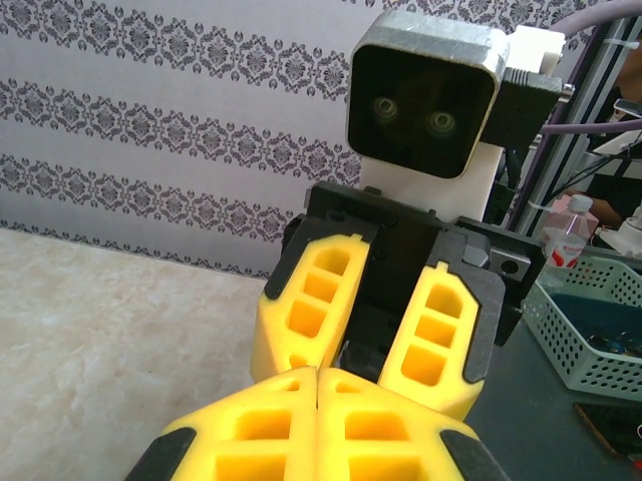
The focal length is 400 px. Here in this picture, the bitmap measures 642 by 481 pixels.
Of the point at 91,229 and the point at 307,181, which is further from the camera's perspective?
the point at 91,229

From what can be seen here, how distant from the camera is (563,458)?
467mm

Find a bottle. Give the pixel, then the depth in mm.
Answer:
(572, 225), 669 mm

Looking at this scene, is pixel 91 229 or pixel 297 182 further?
pixel 91 229

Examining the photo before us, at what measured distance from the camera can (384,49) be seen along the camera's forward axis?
4.33 inches

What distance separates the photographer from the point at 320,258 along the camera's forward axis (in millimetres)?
132

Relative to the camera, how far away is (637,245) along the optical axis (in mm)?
1040

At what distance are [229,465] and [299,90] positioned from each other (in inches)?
24.10

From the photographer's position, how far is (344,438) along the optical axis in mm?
63

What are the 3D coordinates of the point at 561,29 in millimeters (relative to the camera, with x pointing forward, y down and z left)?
(145, -80, -92)

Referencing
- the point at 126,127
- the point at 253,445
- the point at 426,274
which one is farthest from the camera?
the point at 126,127

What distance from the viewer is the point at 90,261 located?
641 mm

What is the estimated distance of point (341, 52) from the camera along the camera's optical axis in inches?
22.87

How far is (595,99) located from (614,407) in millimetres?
433

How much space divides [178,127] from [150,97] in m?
0.060

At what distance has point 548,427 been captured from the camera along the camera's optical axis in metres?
0.504

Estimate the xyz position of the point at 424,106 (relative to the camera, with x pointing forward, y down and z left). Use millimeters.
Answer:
(118, -41, -33)

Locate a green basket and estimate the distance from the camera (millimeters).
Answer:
(592, 321), 686 millimeters

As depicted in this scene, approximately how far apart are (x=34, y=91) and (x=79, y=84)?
0.266 feet
